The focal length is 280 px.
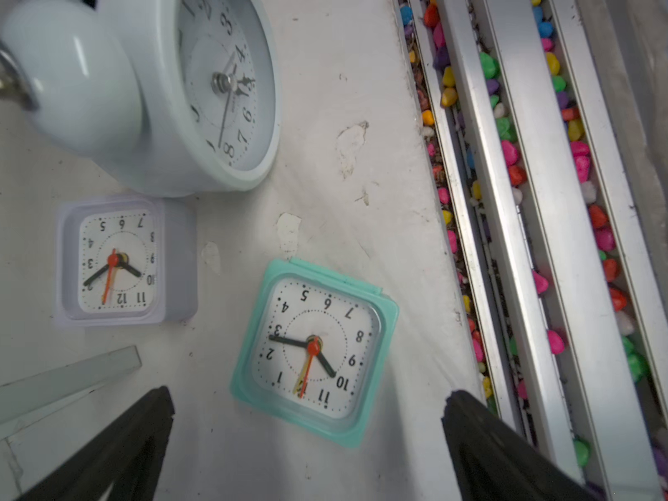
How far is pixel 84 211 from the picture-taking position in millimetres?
138

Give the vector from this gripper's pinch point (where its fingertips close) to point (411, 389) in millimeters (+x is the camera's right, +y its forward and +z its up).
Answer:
(46, 49, -16)

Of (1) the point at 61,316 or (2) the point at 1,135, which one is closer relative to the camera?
(1) the point at 61,316

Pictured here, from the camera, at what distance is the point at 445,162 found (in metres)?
0.171

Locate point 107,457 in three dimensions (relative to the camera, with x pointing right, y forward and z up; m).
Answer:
(-0.053, 0.062, -0.045)

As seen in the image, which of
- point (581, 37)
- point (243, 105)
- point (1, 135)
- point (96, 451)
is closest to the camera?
point (96, 451)

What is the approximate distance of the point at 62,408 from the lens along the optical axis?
15.8 centimetres

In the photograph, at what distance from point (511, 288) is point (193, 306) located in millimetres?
167

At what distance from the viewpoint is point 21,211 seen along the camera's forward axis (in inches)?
6.66

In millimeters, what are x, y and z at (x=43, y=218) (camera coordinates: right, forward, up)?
(-189, 168, 19)

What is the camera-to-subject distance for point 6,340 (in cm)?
16.4

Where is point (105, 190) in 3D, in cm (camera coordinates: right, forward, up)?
(-14.4, 16.6, 3.6)

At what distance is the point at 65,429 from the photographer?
0.157 meters

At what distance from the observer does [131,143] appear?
0.078 metres

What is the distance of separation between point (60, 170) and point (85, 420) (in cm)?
14.7

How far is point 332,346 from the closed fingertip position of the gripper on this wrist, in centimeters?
3.3

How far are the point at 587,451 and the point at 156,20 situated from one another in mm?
232

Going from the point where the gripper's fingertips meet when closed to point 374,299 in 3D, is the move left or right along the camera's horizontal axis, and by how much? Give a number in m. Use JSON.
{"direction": "right", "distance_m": 0.024}

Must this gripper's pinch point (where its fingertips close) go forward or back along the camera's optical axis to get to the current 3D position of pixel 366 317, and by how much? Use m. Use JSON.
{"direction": "forward", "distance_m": 0.032}

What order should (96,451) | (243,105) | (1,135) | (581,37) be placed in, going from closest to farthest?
(96,451), (243,105), (581,37), (1,135)

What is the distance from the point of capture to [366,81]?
15.7 centimetres

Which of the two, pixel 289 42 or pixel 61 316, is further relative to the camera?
pixel 289 42

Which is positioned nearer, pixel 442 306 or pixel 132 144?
pixel 132 144

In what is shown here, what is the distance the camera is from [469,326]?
0.166 meters

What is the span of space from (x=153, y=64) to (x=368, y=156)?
10.6 centimetres

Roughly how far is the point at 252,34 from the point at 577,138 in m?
0.166

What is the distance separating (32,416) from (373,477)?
0.204 meters
